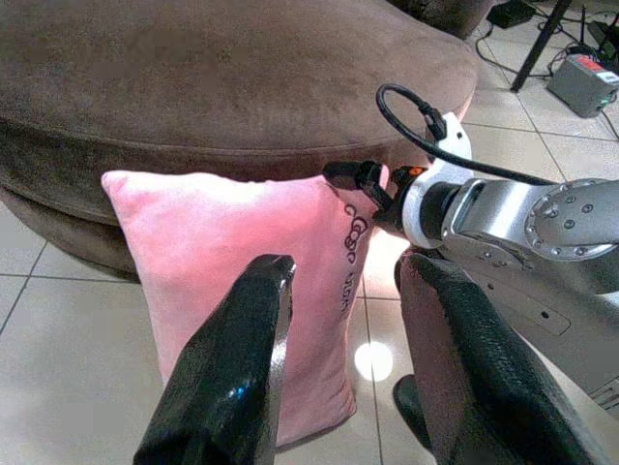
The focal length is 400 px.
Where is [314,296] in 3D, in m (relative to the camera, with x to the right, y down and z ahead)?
(0.000, 0.065, 0.398)

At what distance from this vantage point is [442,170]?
30.4 centimetres

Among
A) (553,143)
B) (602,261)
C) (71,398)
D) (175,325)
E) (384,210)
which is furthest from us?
(553,143)

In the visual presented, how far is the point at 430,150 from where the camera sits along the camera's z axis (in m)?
0.286

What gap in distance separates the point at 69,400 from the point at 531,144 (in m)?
1.139

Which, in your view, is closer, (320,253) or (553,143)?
(320,253)

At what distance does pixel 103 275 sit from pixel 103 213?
0.238m

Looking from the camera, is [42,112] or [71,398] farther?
[71,398]

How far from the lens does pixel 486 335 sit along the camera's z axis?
0.064 meters

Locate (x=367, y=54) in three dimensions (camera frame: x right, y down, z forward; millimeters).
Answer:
(59, -201, 444)

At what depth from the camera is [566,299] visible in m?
0.245

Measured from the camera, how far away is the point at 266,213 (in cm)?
35.7

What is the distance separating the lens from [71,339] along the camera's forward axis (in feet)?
1.914

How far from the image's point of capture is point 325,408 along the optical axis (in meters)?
0.506

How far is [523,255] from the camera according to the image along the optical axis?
0.235 m

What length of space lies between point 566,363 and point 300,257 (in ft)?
0.732

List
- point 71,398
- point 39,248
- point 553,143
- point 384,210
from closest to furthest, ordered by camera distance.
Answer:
point 384,210 → point 71,398 → point 39,248 → point 553,143

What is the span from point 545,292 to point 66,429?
583 mm

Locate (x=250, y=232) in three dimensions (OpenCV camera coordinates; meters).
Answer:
(-0.057, -0.001, 0.356)

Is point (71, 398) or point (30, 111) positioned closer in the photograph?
point (30, 111)

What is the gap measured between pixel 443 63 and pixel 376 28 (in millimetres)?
96

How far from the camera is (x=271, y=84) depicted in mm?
388

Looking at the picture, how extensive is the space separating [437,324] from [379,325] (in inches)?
25.05
